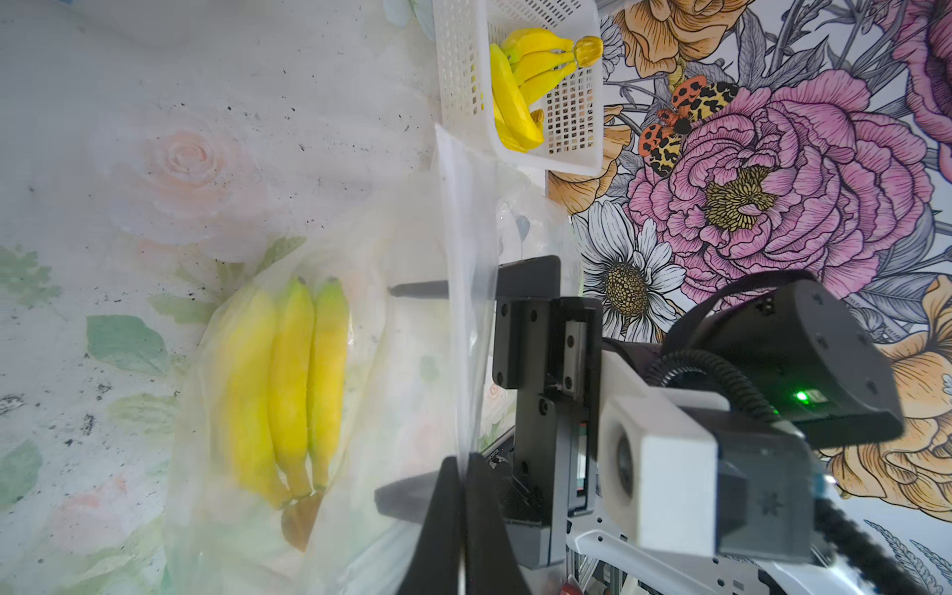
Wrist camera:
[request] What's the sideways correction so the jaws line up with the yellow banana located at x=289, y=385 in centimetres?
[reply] Left 12.3 centimeters
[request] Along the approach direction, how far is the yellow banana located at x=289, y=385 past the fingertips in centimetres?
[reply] 11.7 centimeters
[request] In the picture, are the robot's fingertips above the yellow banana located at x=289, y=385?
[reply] No
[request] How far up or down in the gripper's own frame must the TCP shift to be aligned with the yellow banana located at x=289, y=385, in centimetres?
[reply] Down 7.4 centimeters
